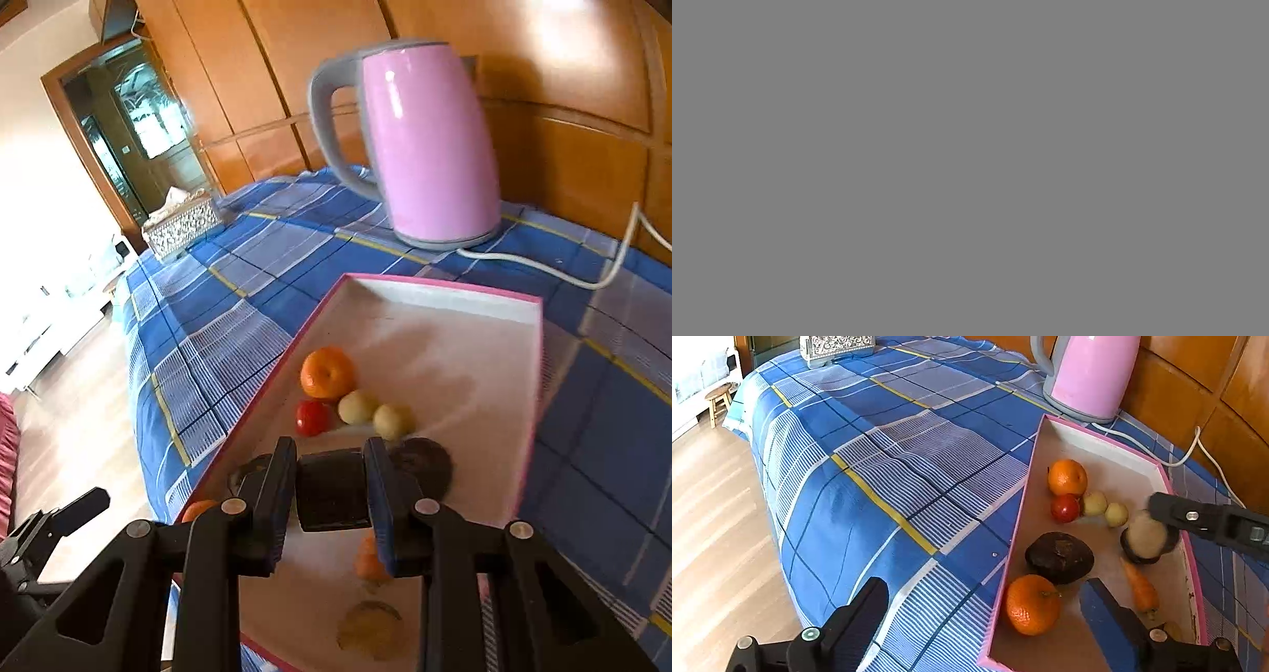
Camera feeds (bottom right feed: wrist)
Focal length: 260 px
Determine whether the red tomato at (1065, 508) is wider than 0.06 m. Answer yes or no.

No.

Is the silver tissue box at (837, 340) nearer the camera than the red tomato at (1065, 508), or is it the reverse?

The red tomato.

